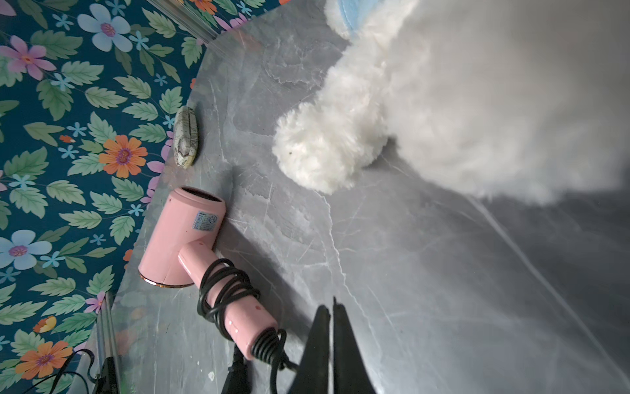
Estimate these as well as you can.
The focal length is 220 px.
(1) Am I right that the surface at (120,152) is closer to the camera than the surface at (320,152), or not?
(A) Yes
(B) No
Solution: B
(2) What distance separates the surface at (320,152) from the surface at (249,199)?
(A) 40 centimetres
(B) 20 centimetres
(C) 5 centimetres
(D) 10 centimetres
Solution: B
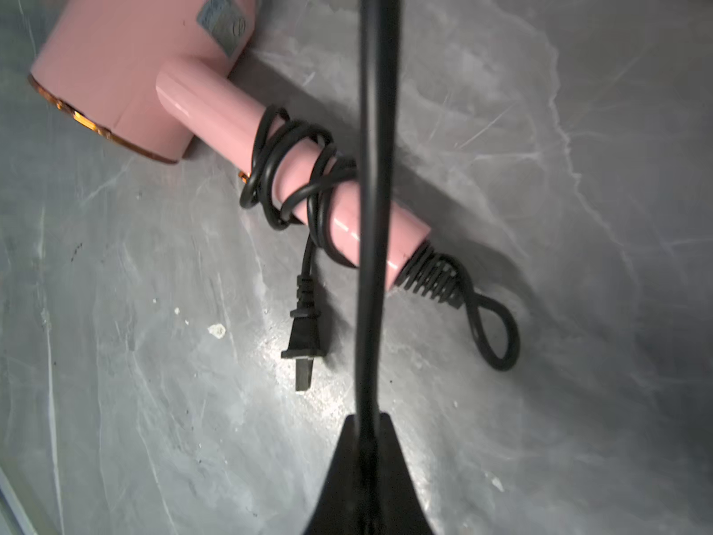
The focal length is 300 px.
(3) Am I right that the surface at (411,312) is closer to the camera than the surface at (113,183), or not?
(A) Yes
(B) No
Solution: A
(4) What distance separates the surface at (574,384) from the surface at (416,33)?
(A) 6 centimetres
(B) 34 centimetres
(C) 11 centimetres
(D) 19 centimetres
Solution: D
